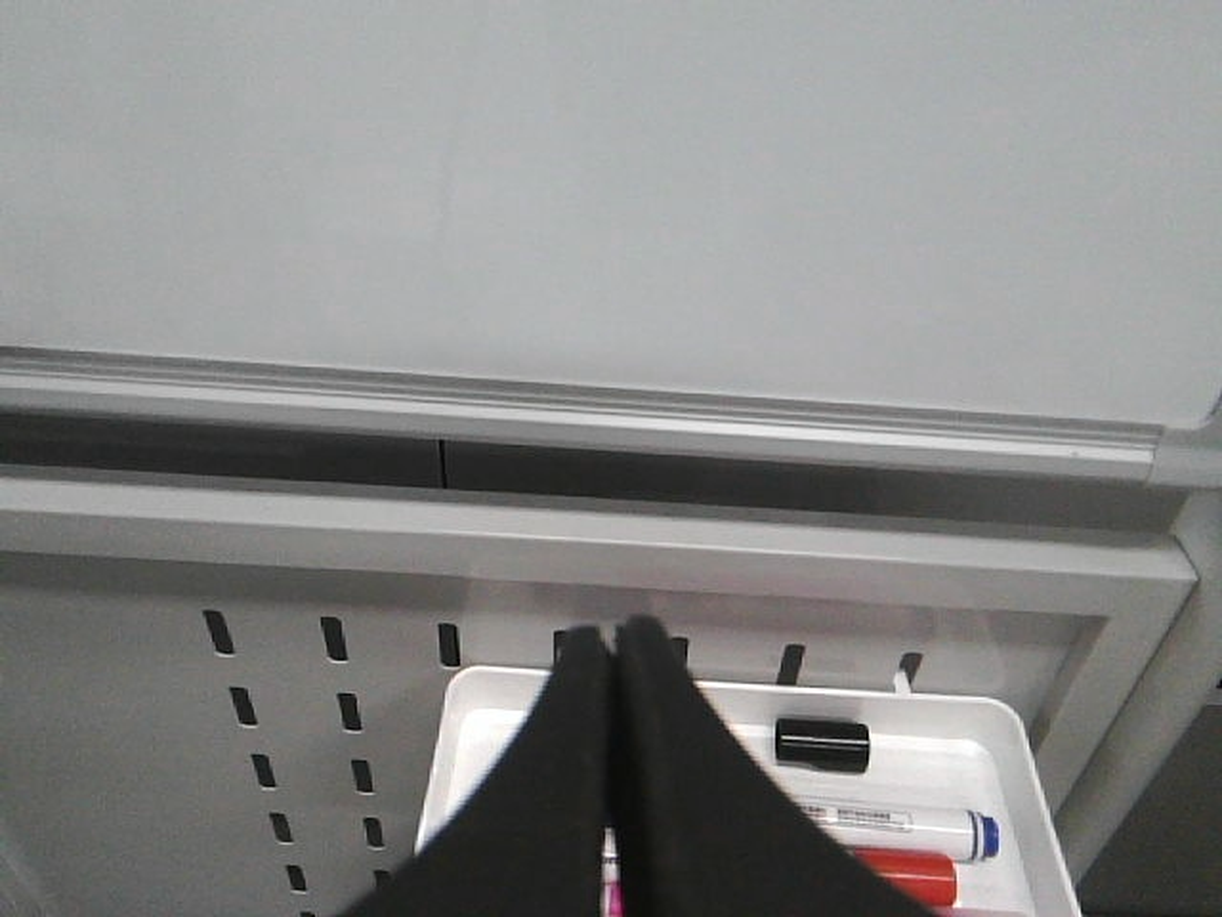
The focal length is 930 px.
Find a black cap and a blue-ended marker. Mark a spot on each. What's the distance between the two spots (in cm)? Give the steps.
Black cap: at (820, 742), depth ≈ 33.2 cm
Blue-ended marker: at (919, 828), depth ≈ 30.5 cm
Offset across the image ≈ 3.2 cm
Depth offset = 33.2 − 30.5 = 2.7 cm
Distance = √(offset across the image² + depth offset²) = √(3.2² + 2.7²) = 4.2 cm
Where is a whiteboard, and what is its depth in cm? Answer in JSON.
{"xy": [613, 174], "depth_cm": 21.6}
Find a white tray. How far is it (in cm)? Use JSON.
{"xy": [938, 734], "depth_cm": 33.8}
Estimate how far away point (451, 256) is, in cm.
22.9
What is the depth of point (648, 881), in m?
0.068
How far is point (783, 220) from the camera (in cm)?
22.3
